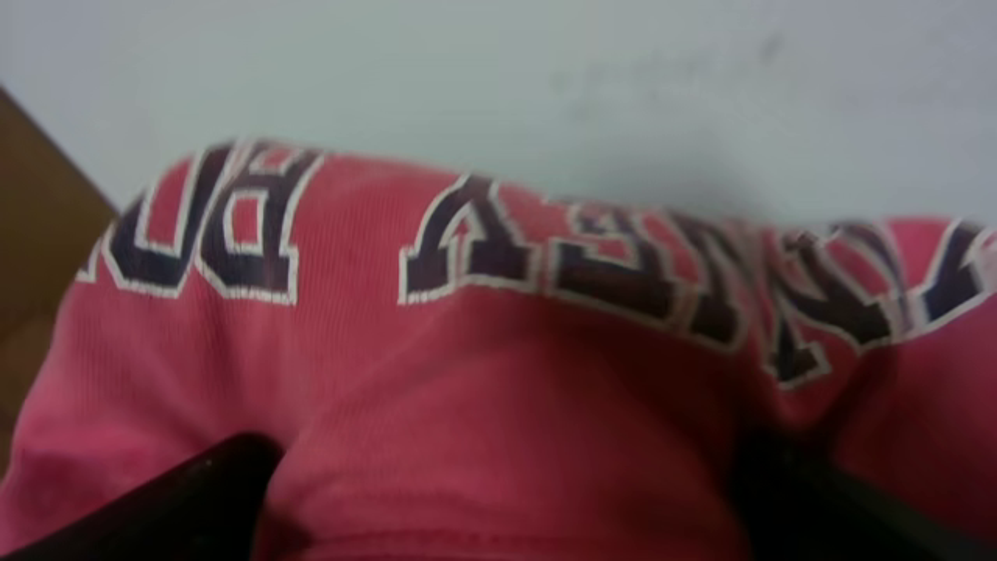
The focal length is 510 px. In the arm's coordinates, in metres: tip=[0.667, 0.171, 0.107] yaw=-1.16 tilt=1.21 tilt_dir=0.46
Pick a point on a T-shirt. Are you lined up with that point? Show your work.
T-shirt: pixel (472, 441)
Going straight down, the gripper lands at: (496, 460)
Offset right in the image ≈ 0.000 m
Offset up in the image ≈ -0.009 m (as if seen from straight overhead; perspective puts the point's pixel above the landing spot)
Image right, in the arm's axes = (cos(yaw), sin(yaw)) = (cos(-1.16), sin(-1.16)) = (0.399, -0.917)
Image up, in the arm's axes = (-sin(yaw), cos(yaw)) = (0.917, 0.399)
Move = offset right × image right + offset up × image up = 0.000 × (0.399, -0.917) + (-0.009) × (0.917, 0.399) = (-0.008, -0.004) m
Target = tip + move = (0.667, 0.171) + (-0.008, -0.004) = (0.659, 0.167) m
Distance to move = √((-0.008)² + (-0.004)²) = 0.009 m
Lined up (within 0.02 m)? 0.009 < 0.02, so yes
